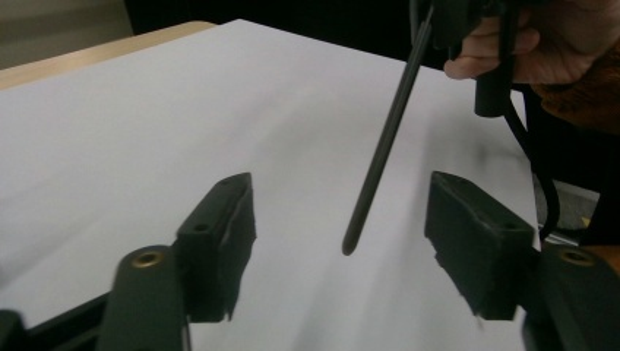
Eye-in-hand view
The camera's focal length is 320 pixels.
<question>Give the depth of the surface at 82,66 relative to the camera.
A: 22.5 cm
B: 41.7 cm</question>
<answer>B</answer>
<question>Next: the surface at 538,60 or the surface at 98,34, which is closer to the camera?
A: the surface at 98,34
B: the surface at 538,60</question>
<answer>B</answer>
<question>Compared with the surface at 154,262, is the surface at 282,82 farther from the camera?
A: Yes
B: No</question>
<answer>A</answer>
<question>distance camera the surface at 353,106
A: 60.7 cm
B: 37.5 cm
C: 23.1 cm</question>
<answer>B</answer>
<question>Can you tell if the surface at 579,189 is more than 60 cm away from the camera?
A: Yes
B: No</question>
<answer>A</answer>
